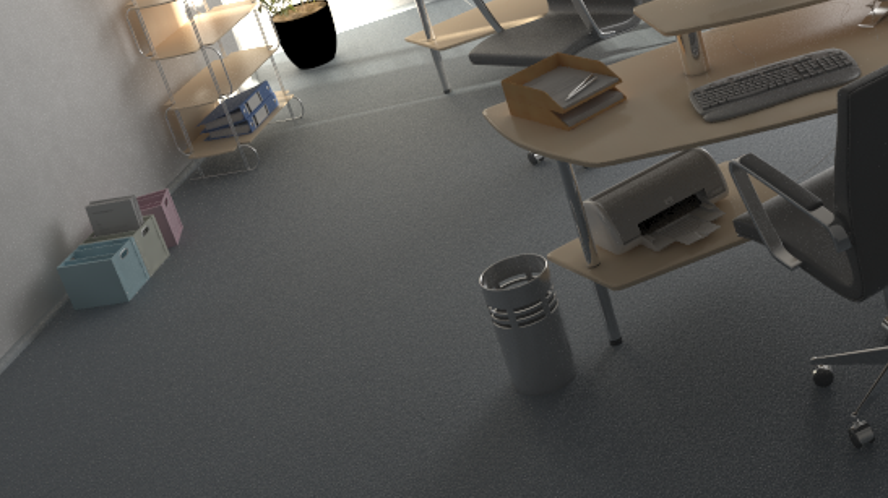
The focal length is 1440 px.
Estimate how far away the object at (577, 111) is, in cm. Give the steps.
Edges: (511, 113), (625, 97)
True size: about 34.6 cm
Apparent size = sqrt((625 - 511)^2 + (113 - 97)^2) = 115 px
Depth = focal length * true size / apparent size = 1440 * 34.6 / 115 = 433.3 cm
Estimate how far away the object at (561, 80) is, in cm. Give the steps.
Edges: (510, 113), (605, 64)
True size: about 32.0 cm
Apparent size = sqrt((605 - 510)^2 + (113 - 64)^2) = 107 px
Depth = focal length * true size / apparent size = 1440 * 32.0 / 107 = 430.7 cm
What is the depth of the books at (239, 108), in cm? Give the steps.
Edges: (201, 133), (272, 89)
True size: about 40.2 cm
Apparent size = sqrt((272 - 201)^2 + (133 - 89)^2) = 84 px
Depth = focal length * true size / apparent size = 1440 * 40.2 / 84 = 689.1 cm
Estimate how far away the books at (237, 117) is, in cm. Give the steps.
Edges: (203, 136), (275, 94)
True size: about 39.7 cm
Apparent size = sqrt((275 - 203)^2 + (136 - 94)^2) = 83 px
Depth = focal length * true size / apparent size = 1440 * 39.7 / 83 = 688.8 cm
